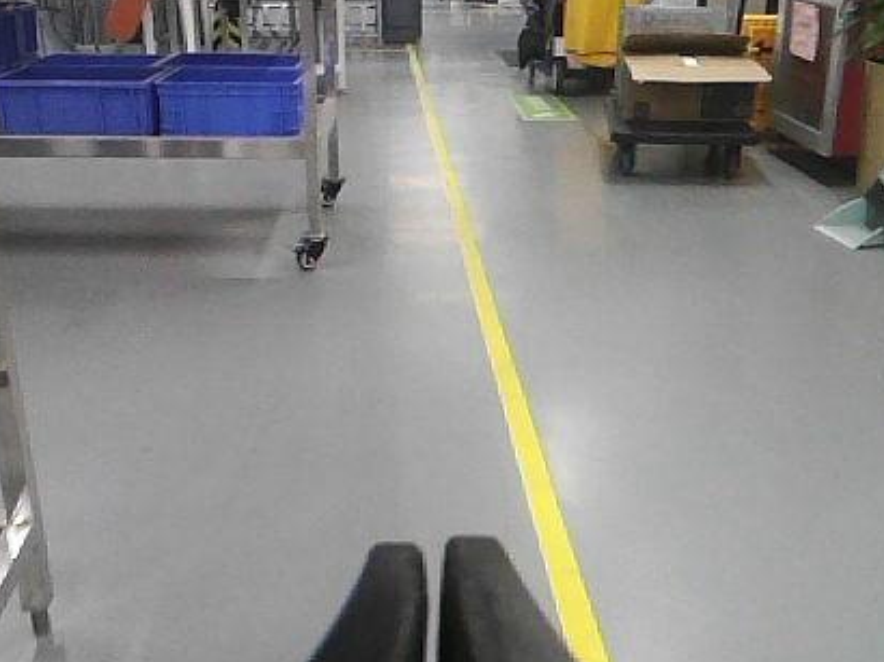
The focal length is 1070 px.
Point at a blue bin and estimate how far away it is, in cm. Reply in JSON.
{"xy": [201, 100], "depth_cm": 315.3}
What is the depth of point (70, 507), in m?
1.96
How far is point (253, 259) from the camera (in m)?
3.30
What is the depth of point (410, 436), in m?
2.12
